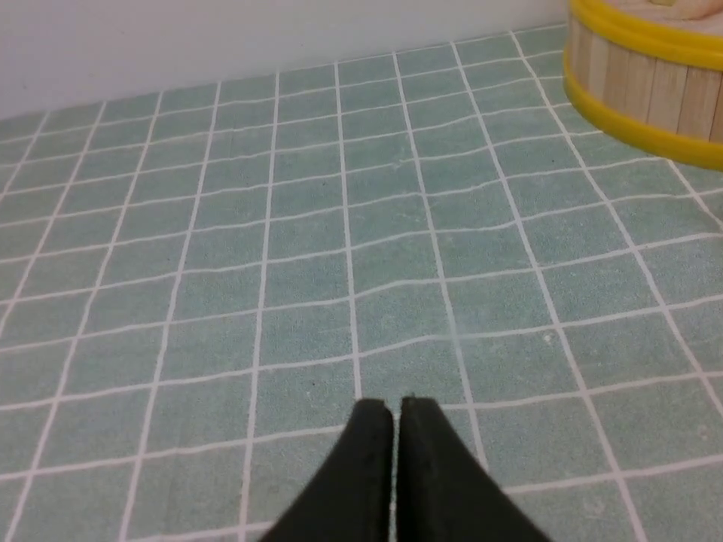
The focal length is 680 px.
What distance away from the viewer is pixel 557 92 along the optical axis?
466 millimetres

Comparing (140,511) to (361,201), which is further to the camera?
(361,201)

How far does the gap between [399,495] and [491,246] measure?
267 millimetres

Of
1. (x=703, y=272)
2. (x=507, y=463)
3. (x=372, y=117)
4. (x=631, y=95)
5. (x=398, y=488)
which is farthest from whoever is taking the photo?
(x=372, y=117)

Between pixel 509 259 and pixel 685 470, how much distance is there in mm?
135

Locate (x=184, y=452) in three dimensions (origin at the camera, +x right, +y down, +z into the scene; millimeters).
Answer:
(-75, 76, 289)

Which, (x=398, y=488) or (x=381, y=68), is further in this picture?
(x=381, y=68)

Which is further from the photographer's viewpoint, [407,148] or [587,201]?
[407,148]

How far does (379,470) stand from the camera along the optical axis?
8.9 cm

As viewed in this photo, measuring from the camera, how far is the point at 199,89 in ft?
1.826

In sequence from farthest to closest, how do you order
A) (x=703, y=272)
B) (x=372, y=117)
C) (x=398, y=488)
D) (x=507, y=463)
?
(x=372, y=117) → (x=703, y=272) → (x=507, y=463) → (x=398, y=488)

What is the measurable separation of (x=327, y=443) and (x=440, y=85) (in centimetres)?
31.2

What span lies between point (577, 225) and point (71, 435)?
26.7cm

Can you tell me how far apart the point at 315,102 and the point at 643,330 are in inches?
12.07

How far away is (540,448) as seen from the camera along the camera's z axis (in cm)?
26.3

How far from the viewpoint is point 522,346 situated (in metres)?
0.302

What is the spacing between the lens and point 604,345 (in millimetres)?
296

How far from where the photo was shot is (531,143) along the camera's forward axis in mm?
424

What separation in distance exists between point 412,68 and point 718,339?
1.064ft

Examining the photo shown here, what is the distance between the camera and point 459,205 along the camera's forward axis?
388mm

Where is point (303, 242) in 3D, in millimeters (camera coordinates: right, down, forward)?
(-33, -16, 385)

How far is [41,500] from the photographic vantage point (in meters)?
0.282

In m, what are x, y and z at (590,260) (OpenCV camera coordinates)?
(0.115, -0.005, 0.337)
